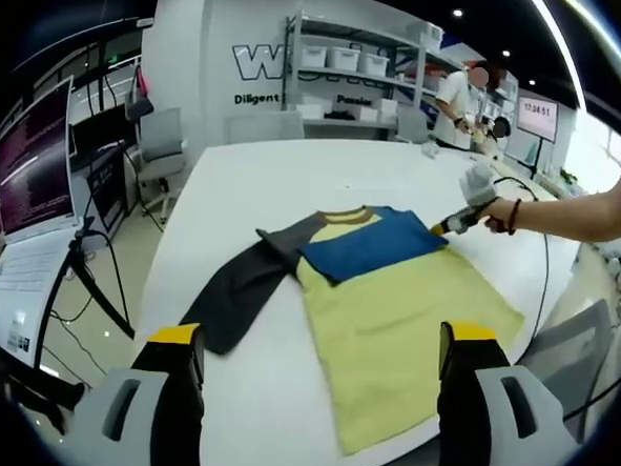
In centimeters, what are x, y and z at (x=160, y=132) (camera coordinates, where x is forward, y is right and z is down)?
(163.3, -145.9, -95.9)

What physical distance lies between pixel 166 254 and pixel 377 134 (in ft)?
10.01

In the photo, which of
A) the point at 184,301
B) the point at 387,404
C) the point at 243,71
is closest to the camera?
the point at 387,404

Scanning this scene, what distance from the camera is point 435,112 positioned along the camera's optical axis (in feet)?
9.57

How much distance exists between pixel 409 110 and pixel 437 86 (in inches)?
32.85

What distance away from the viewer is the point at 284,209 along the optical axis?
0.51 metres

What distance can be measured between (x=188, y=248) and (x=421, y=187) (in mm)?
691

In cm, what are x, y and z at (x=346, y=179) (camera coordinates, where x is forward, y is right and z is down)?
(67.1, 11.0, -16.5)

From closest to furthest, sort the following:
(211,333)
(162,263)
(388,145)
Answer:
1. (211,333)
2. (162,263)
3. (388,145)

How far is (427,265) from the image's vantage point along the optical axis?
1.208ft

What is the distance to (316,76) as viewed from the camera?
226.1 centimetres

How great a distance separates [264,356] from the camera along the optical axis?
0.24 m

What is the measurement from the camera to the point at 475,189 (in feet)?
1.04

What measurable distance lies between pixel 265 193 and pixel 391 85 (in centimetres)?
305.5

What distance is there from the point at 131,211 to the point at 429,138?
11.598 feet

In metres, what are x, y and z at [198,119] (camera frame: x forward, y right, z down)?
(1.934, -1.204, -1.195)

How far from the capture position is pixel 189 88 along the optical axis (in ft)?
5.60

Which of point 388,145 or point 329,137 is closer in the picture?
point 388,145

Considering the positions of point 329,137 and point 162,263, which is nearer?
point 162,263

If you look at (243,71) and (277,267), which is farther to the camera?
(243,71)

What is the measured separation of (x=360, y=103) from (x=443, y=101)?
1680 mm

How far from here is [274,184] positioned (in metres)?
0.62

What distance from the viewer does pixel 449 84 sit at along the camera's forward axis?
43.98 inches
